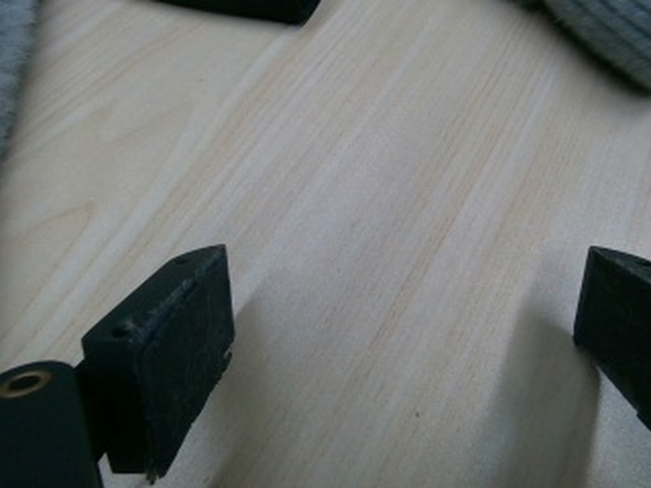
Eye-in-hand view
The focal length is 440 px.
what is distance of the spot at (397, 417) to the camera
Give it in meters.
approximately 0.095 m
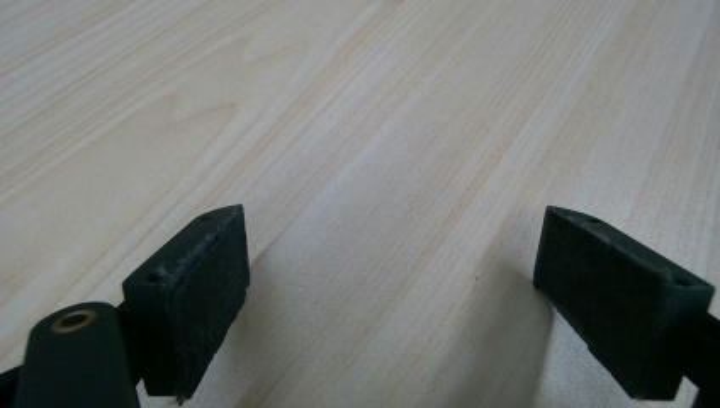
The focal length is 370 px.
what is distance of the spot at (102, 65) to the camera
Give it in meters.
approximately 0.144 m
